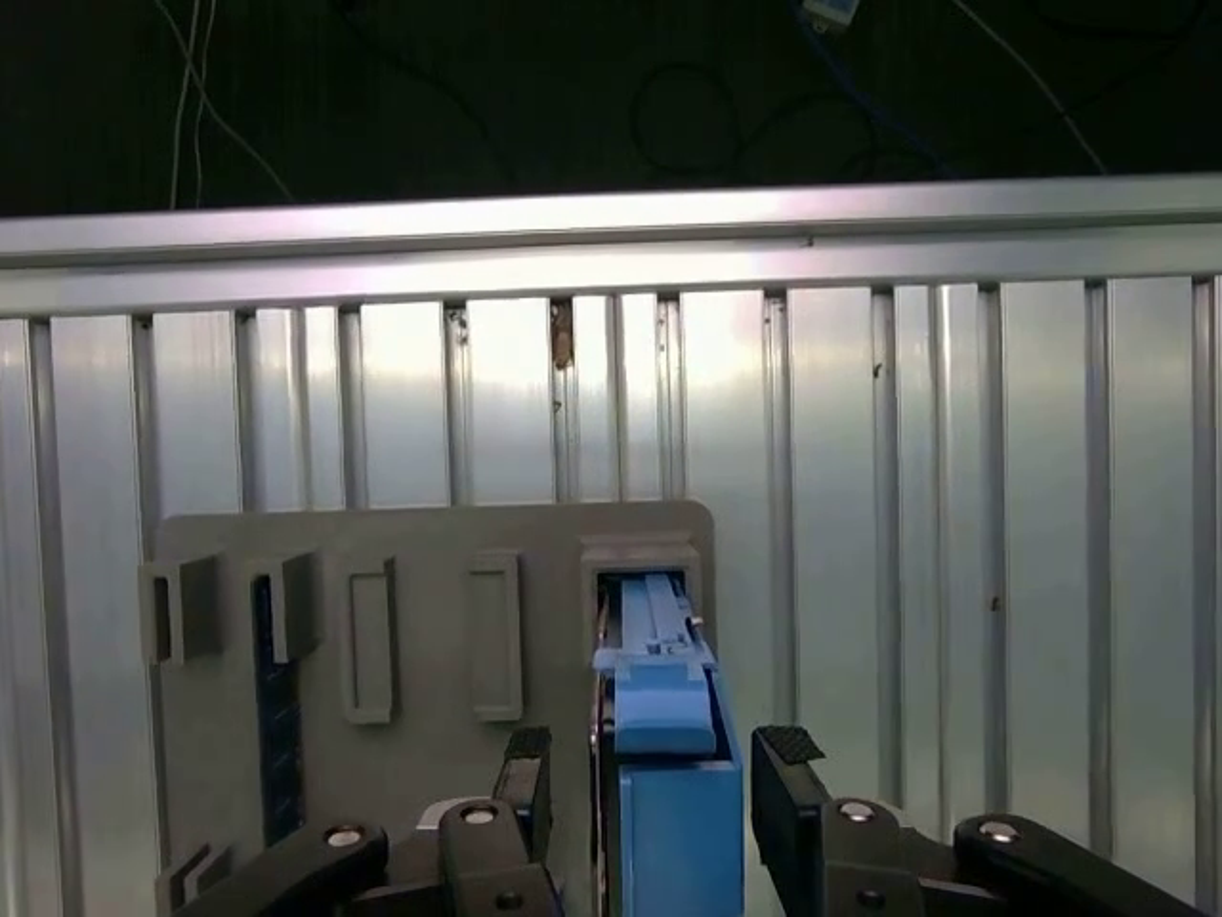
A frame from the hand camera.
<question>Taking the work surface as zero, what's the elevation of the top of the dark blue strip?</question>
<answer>3.0 centimeters</answer>
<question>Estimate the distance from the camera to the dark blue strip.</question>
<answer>26.6 centimeters</answer>
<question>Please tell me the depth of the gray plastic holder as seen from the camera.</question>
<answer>27.2 centimeters</answer>
